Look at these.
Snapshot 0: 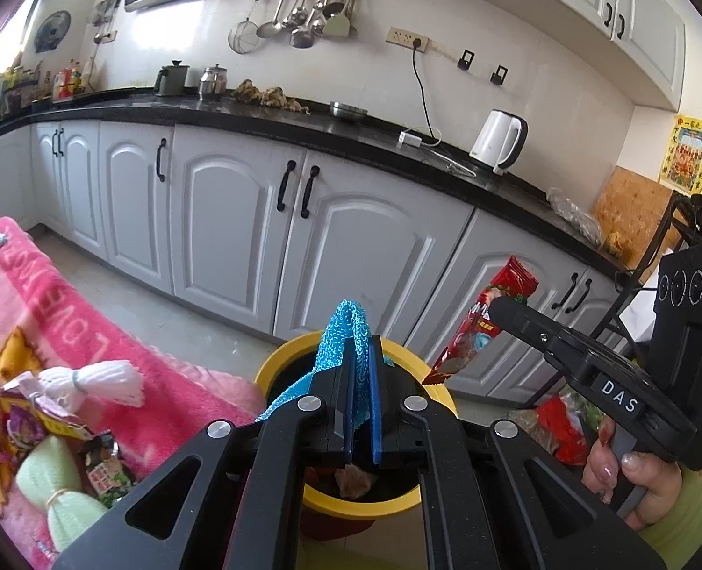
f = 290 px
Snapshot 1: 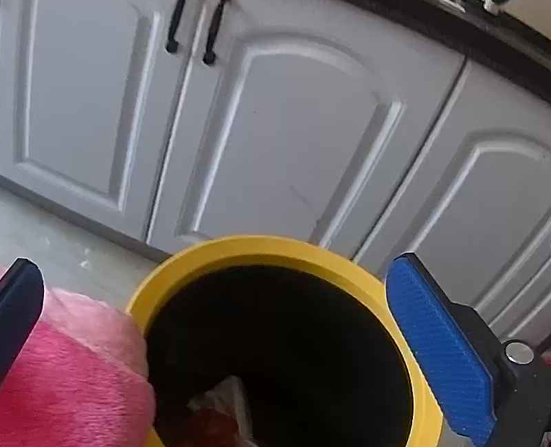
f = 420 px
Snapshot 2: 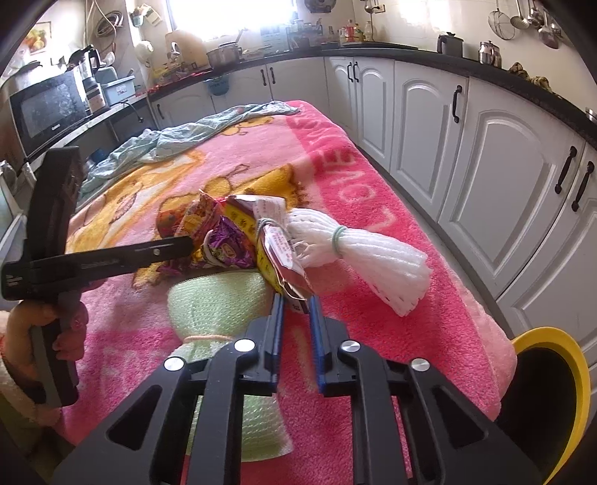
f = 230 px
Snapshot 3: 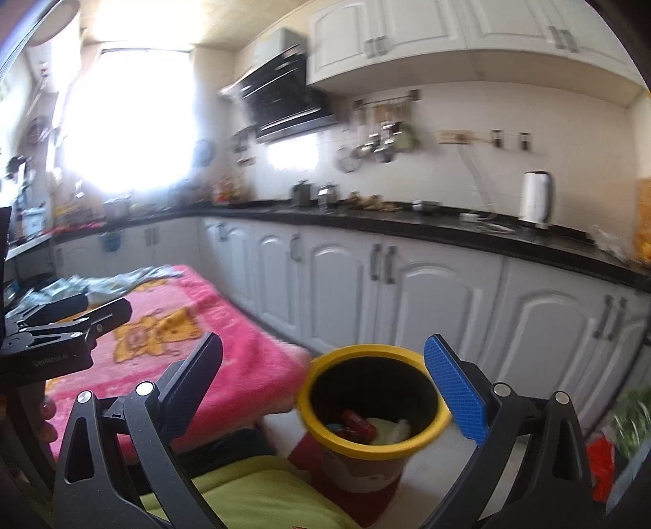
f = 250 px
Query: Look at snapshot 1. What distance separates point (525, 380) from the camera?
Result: 7.1 cm.
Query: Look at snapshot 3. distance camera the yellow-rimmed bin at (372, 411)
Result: 51.9 cm.
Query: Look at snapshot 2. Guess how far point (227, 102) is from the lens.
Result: 131.8 cm.
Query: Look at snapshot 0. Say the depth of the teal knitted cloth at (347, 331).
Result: 12.3 cm.
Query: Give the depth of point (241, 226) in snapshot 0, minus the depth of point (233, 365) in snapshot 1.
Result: 21.1 cm.
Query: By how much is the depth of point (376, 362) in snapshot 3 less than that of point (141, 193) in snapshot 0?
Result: 19.7 cm.
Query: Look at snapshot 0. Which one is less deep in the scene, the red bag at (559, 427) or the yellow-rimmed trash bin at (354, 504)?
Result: The yellow-rimmed trash bin.
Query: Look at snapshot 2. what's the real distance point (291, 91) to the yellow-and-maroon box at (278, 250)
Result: 164.8 cm.
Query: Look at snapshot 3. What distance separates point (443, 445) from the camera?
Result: 64.8 cm.
